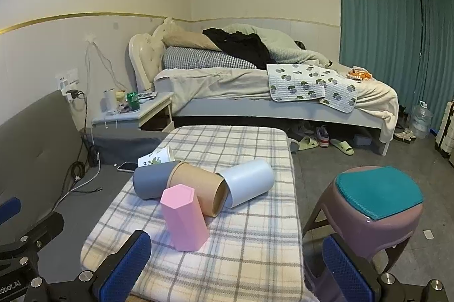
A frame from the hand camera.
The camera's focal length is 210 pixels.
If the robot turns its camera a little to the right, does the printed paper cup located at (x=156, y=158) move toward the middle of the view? no
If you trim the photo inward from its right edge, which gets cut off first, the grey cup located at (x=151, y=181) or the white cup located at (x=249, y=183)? the white cup
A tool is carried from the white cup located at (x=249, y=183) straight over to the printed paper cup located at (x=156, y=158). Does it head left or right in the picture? left
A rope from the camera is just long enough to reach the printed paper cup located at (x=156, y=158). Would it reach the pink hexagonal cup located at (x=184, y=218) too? yes
